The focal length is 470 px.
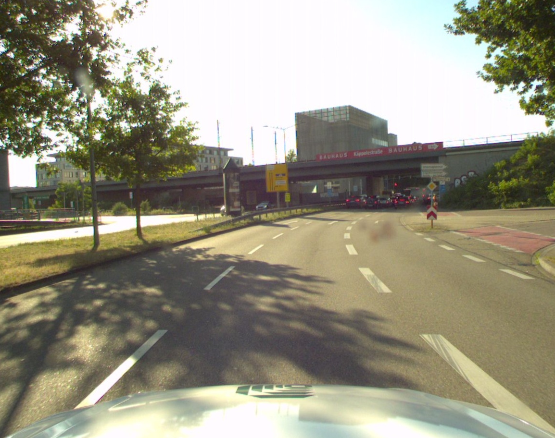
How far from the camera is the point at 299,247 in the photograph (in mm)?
17096

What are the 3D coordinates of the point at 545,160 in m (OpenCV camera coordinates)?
(26.71, -5.87, 47.20)

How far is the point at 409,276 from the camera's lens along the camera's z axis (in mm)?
10211

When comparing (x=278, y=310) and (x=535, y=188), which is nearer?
(x=278, y=310)

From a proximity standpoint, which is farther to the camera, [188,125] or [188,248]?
[188,125]

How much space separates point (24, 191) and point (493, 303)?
4327 cm

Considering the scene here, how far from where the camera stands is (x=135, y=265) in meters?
12.2

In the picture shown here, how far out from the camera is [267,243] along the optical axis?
736 inches

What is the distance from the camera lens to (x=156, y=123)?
19455 millimetres

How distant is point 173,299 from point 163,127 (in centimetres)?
1542

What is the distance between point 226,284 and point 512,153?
2053 inches

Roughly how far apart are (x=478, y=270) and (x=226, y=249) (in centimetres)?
856

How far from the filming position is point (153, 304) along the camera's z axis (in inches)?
292

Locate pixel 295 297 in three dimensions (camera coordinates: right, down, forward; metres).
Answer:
(0.29, 1.32, 8.03)

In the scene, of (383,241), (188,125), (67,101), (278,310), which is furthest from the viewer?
(188,125)

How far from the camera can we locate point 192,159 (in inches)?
826

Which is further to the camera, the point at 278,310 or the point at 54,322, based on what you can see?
the point at 278,310

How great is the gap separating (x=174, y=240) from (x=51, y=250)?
449 centimetres

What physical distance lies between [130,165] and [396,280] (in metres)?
14.0

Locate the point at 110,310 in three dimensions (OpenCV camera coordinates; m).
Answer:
(-2.49, 1.35, 6.91)

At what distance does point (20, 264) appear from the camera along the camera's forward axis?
11290 mm

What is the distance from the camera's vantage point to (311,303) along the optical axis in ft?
24.9

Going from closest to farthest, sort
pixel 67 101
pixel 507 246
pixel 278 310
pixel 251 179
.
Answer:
pixel 278 310 → pixel 67 101 → pixel 507 246 → pixel 251 179
